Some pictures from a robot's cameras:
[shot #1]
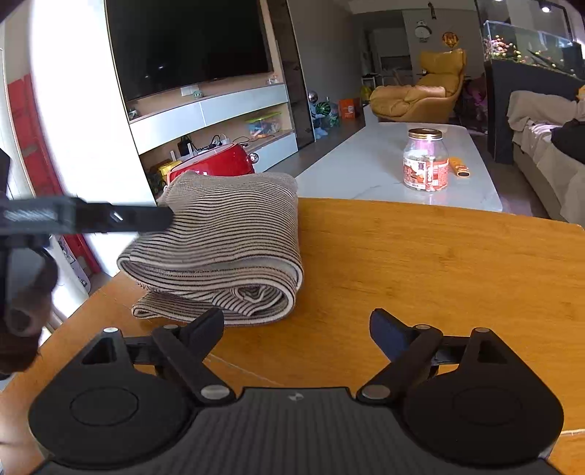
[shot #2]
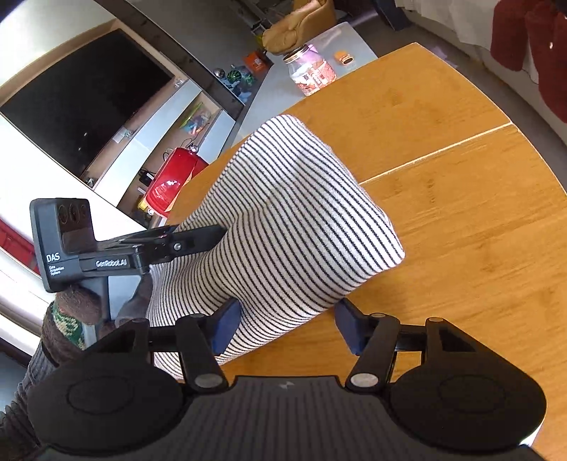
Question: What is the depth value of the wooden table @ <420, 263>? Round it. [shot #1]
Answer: The distance from the camera to the wooden table @ <420, 263> is 9 in.

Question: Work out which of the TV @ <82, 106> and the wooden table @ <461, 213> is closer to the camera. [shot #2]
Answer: Of the TV @ <82, 106> and the wooden table @ <461, 213>, the lower depth value goes to the wooden table.

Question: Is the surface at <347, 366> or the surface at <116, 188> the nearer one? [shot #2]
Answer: Of the surface at <347, 366> and the surface at <116, 188>, the camera is closer to the surface at <347, 366>.

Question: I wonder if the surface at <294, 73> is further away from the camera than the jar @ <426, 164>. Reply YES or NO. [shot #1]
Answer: YES

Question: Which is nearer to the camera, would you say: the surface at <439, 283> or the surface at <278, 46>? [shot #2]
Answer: Between the surface at <439, 283> and the surface at <278, 46>, the one more in the foreground is the surface at <439, 283>.

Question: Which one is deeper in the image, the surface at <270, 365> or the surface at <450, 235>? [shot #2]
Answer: Of the surface at <450, 235> and the surface at <270, 365>, the more remote from the camera is the surface at <270, 365>.

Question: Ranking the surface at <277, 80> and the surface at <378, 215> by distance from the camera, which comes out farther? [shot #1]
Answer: Out of the surface at <277, 80> and the surface at <378, 215>, the one further from the camera is the surface at <277, 80>.

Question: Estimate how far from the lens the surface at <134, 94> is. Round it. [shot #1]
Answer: The distance from the camera to the surface at <134, 94> is 50 in.

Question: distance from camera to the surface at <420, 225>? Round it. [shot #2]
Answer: The surface at <420, 225> appears at a camera distance of 6 in.

